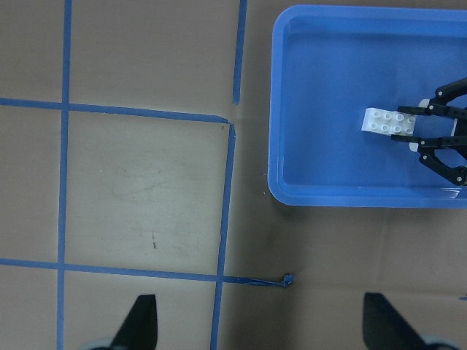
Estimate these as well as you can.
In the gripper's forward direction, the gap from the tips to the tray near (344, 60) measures thirty-four centimetres.
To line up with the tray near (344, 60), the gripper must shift right.
